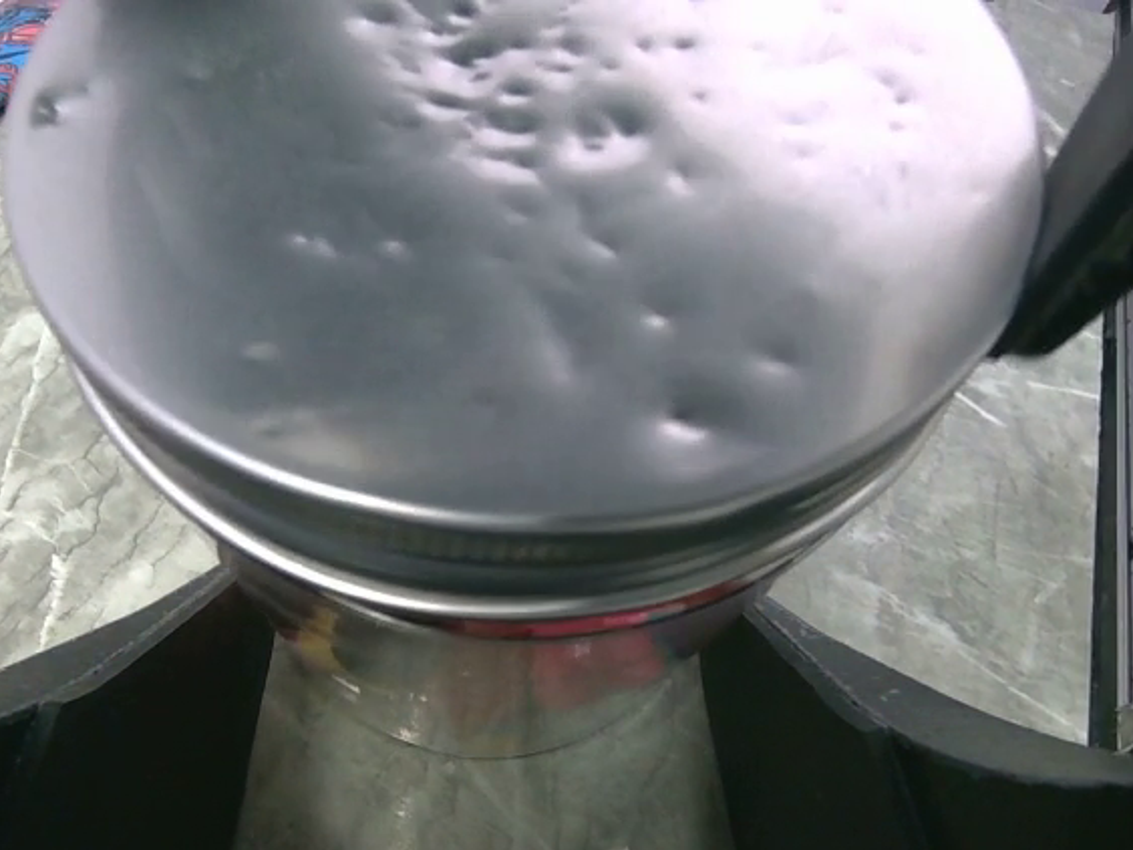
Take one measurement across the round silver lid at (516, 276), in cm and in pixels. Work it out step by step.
Actual size: about 6.8 cm
Edges: (27, 276), (1021, 276)
Apparent size = 1021 - 27 = 994 px
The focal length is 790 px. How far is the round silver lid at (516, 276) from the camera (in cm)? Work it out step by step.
Depth = focal length * actual size / apparent size = 790 * 6.8 / 994 = 5.4 cm
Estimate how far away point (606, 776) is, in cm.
13.7
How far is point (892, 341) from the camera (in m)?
0.051
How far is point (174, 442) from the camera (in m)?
0.049
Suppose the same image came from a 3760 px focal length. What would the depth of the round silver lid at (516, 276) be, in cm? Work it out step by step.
Depth = focal length * actual size / apparent size = 3760 * 6.8 / 994 = 25.7 cm
